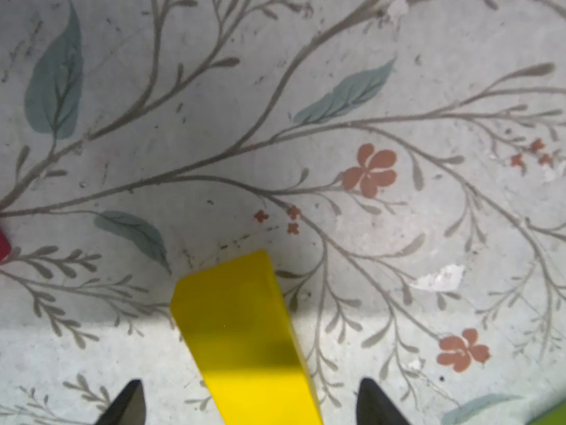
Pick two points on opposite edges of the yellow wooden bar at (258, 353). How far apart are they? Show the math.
True span ~ 2.8 cm
Edge pixels: (200, 374), (297, 340)
Span in the image = sqrt((297 - 200)**2 + (374 - 340)**2) = 103 px
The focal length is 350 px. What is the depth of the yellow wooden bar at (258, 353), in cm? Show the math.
Distance from the camera = focal length * true span / span in the image = 350 * 2.8 / 103 = 9.5 cm
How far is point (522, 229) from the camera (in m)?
0.109
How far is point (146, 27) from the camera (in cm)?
8.8
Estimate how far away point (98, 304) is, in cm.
11.5
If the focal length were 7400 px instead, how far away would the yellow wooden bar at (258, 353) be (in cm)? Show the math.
Distance from the camera = focal length * true span / span in the image = 7400 * 2.8 / 103 = 201.2 cm
